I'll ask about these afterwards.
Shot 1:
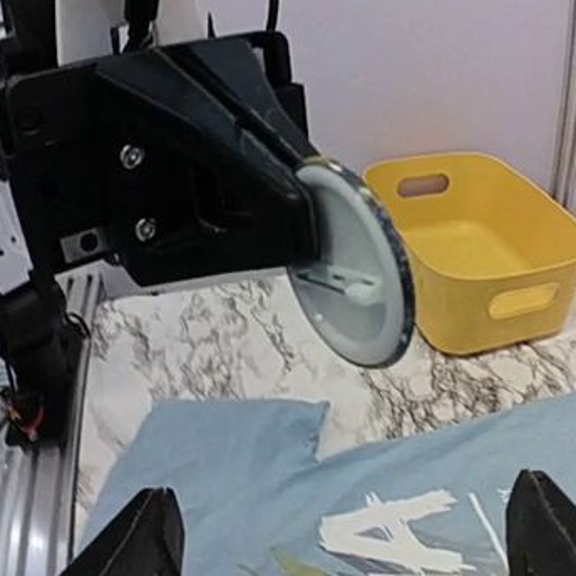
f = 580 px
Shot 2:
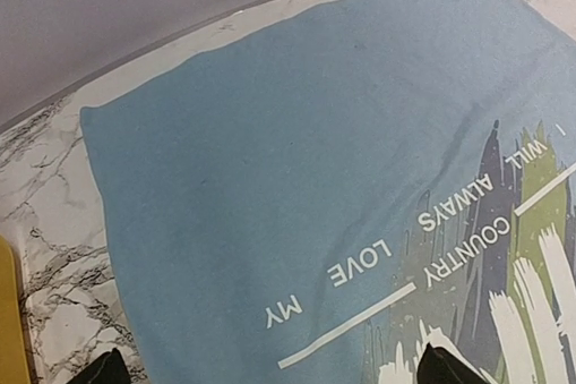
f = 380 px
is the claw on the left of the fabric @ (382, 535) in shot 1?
Yep.
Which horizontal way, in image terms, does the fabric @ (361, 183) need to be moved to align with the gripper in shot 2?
Left.
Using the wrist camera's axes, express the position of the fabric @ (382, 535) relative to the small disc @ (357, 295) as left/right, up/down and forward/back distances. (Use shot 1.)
Right: 4.0 cm, then down: 23.8 cm, then forward: 31.3 cm.
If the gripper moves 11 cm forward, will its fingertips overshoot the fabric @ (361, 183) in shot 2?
Nope.
